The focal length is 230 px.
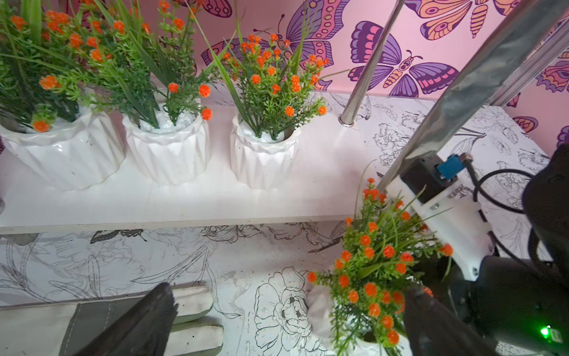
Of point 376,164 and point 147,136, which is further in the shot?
point 376,164

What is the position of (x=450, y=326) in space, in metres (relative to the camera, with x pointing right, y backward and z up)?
(0.051, -0.072, -0.043)

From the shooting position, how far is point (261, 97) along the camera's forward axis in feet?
0.741

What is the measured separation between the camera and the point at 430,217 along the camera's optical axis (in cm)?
19.0

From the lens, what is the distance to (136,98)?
0.224m

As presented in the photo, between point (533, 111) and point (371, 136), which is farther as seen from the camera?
point (533, 111)

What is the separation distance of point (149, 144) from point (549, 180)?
311mm

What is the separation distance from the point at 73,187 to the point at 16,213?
5.1 cm

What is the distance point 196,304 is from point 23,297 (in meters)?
0.187

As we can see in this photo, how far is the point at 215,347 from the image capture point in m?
0.269

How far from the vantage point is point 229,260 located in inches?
12.83

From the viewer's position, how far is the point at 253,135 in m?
0.273

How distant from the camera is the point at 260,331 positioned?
28.8 cm

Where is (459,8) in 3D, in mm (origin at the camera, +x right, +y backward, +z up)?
(393, -491, 356)

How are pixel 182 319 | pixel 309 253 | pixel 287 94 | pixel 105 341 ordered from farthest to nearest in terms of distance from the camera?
pixel 309 253 > pixel 182 319 > pixel 287 94 > pixel 105 341

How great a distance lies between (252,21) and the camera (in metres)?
0.462

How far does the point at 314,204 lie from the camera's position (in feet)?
1.050

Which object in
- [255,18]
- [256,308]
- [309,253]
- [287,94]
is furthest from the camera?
[255,18]

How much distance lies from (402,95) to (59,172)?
74.7 centimetres

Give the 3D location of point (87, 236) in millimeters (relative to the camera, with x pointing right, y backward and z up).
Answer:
(-257, -312, -71)

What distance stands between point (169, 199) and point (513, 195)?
0.676m

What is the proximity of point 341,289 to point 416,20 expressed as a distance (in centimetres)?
57.5
